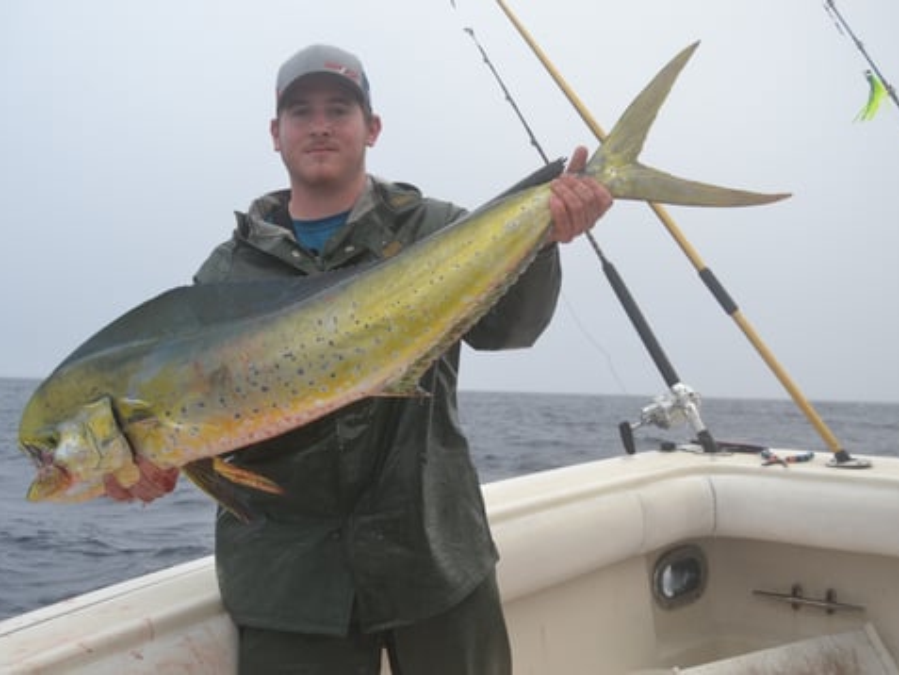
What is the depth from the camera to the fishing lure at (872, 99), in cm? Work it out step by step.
Opposite edges: (870, 69), (860, 121)
Physical span across the line of sight ≈ 34.1 cm
Span in pixels = √((870 - 860)² + (121 - 69)²) = 53 px
Focal length ≈ 800 px
Distance = focal length × physical span / span in pixels = 800 × 34.1 / 53 = 514.7 cm
